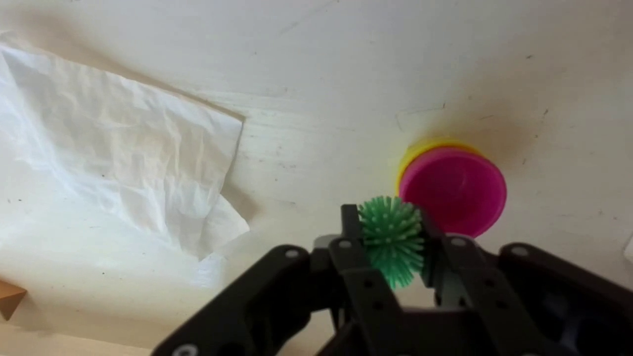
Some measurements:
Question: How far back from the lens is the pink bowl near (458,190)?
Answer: Approximately 237 millimetres.

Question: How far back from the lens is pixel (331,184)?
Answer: Approximately 271 millimetres.

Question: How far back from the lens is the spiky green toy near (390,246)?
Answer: Approximately 154 millimetres.

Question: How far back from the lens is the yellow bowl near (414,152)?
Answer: Approximately 233 millimetres.

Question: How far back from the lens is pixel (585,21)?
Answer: Approximately 210 millimetres.

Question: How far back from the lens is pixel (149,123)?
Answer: Approximately 255 millimetres.

